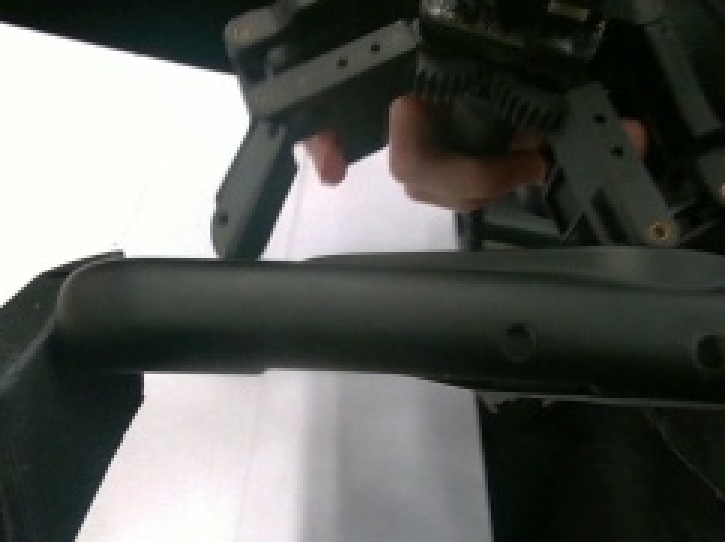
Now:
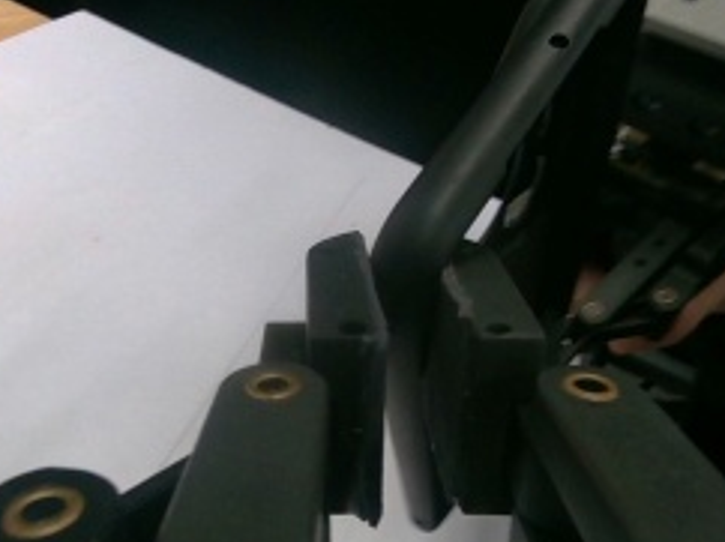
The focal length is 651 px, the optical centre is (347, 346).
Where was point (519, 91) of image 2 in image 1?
moved
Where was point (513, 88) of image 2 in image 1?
moved
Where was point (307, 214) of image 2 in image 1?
[126, 158]
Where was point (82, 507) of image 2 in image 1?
on the gripper
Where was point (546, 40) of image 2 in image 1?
moved
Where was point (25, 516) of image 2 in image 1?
on the gripper
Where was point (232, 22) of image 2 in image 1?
out of view
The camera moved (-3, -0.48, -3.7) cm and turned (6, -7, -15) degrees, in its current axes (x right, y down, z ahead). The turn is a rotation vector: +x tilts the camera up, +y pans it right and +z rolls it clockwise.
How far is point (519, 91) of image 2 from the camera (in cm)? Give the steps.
In image 1: it moved, so can't triangulate
Depth ≈ 10.8 cm
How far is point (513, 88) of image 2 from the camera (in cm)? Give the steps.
In image 1: it moved, so can't triangulate
Depth ≈ 10.8 cm
